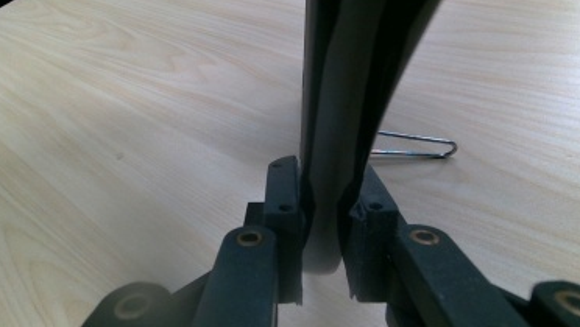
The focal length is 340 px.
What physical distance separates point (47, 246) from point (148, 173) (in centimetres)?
7.2

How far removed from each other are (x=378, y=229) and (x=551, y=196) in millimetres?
140

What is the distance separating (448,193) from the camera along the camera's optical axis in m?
0.176

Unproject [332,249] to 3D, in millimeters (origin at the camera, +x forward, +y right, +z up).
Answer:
(90, 11, -23)

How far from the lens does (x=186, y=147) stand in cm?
23.0

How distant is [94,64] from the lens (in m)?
0.319

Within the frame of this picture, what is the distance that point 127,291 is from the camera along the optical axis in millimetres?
60

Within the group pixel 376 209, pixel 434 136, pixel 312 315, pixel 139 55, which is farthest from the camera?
pixel 139 55

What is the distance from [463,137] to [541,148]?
38mm

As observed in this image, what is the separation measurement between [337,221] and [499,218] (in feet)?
0.393

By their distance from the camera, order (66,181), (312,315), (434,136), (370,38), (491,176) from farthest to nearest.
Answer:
(66,181), (434,136), (491,176), (312,315), (370,38)

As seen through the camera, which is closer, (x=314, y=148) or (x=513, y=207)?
(x=314, y=148)

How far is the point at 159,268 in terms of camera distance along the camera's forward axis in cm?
17.9

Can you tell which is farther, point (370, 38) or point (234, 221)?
point (234, 221)

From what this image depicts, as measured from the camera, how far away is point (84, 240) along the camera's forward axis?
0.198m

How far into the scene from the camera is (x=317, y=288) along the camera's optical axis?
0.157 metres

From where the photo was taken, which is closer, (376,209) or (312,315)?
(376,209)

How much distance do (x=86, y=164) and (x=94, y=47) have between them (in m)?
0.165

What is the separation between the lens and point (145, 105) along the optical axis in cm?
26.7

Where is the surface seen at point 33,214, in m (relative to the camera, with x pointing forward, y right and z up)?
(0.218, -0.168, -0.033)

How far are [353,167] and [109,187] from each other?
0.199 meters

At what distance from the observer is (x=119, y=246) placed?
19.2 cm

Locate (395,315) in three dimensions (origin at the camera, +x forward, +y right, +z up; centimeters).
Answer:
(7.3, 2.3, -3.3)
